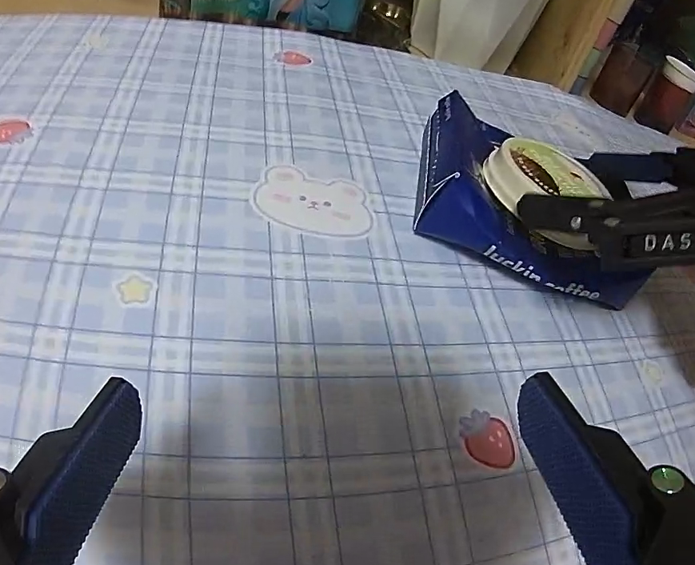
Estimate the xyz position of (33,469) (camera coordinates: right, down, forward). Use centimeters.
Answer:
(-5.5, 3.5, 7.0)

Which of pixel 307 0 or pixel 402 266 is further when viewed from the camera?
pixel 307 0

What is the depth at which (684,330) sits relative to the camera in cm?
29.1

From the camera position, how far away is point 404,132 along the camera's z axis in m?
0.340

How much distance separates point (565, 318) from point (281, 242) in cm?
16.5

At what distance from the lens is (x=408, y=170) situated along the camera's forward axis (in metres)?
0.310

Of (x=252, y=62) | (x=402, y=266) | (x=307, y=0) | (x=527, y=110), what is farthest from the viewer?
(x=527, y=110)

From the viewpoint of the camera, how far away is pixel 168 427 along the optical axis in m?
0.169

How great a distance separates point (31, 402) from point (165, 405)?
54 mm

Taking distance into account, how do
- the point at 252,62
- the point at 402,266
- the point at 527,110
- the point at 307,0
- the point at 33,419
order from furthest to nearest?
the point at 527,110, the point at 307,0, the point at 252,62, the point at 402,266, the point at 33,419

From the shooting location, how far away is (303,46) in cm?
39.0

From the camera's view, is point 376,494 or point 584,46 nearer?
point 376,494

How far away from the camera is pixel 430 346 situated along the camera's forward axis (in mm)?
227

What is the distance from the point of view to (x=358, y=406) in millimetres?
197

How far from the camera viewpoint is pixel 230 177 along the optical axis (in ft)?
0.860

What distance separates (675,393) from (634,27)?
2.491 feet

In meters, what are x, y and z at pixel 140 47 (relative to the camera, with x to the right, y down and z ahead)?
(-0.163, -0.182, 0.330)

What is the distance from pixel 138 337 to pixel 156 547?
86 millimetres

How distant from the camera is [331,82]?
0.359 meters

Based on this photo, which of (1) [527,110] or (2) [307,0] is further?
(1) [527,110]

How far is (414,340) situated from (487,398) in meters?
0.044

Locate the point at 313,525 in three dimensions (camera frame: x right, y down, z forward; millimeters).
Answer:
(-11, 88, 162)
